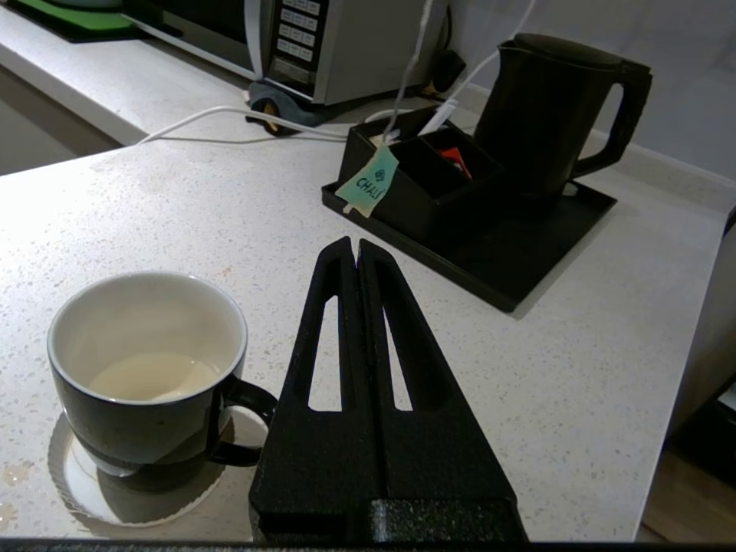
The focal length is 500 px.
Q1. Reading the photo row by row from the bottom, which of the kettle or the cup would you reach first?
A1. The cup

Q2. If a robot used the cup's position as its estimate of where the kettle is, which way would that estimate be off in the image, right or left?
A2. Left

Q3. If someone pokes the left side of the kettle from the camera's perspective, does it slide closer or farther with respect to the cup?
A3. Farther

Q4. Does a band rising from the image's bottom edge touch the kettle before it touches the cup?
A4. No

